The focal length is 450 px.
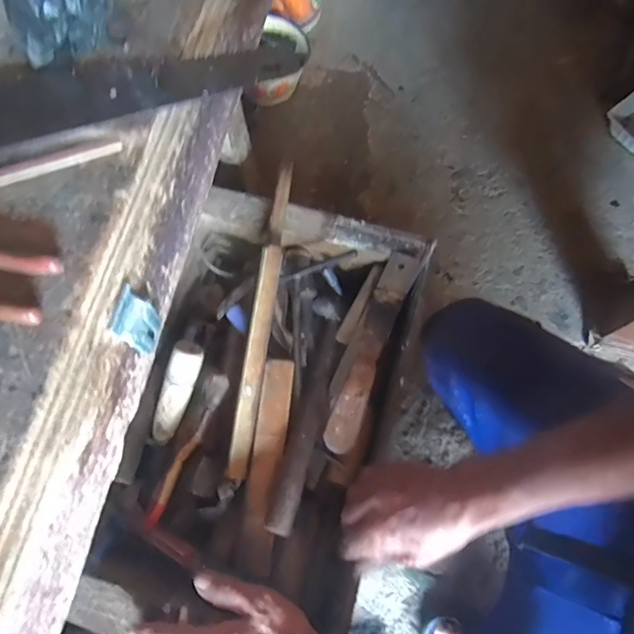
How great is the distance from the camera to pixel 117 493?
1.781 feet

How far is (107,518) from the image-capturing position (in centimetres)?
54.8

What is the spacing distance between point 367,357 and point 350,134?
58.3 centimetres

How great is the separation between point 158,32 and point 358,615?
0.735 metres

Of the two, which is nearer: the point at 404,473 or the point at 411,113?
the point at 404,473

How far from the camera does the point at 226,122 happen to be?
0.490 metres

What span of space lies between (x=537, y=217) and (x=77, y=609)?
0.880 metres

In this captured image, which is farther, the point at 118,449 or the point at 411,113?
the point at 411,113

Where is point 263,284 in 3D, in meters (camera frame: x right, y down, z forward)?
(-0.064, -0.039, 0.541)

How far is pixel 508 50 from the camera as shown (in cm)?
103.0

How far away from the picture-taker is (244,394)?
1.709 feet

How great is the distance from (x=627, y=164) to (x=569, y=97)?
0.774 ft

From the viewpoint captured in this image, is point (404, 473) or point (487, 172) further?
point (487, 172)

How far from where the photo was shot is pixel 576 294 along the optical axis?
2.593ft

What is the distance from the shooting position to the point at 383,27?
1.067 m

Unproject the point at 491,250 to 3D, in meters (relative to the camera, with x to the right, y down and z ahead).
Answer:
(0.313, -0.119, 0.814)

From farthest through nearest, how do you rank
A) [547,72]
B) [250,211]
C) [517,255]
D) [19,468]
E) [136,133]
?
1. [547,72]
2. [517,255]
3. [250,211]
4. [136,133]
5. [19,468]

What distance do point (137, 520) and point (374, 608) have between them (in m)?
0.350

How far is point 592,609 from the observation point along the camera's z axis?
0.380 metres

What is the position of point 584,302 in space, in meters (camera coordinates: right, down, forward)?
(0.471, -0.025, 0.798)

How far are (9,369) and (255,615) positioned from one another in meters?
0.289

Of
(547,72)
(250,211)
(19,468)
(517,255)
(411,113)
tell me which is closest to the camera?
(19,468)

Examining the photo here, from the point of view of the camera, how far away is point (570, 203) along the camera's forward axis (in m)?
0.863
